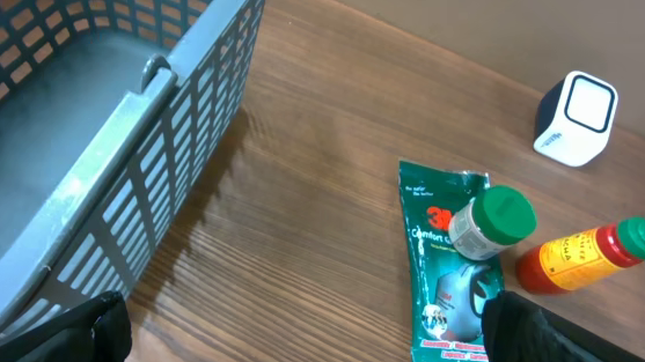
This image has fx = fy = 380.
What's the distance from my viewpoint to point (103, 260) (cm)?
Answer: 23.9 cm
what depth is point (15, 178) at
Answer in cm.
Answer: 39.1 cm
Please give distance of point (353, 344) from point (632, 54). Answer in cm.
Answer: 62.7 cm
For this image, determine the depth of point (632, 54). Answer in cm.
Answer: 60.5 cm
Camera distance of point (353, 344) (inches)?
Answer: 16.0 in
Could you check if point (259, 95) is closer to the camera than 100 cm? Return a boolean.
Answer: True
